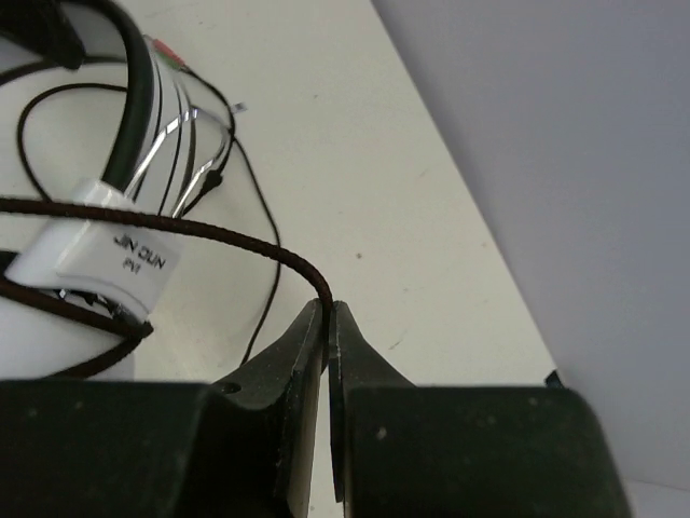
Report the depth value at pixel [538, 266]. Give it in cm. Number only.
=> 57.8
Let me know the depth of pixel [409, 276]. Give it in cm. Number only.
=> 52.7
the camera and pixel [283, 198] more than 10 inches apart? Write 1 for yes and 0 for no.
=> 1
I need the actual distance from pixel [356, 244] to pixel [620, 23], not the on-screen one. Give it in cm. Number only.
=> 34.1
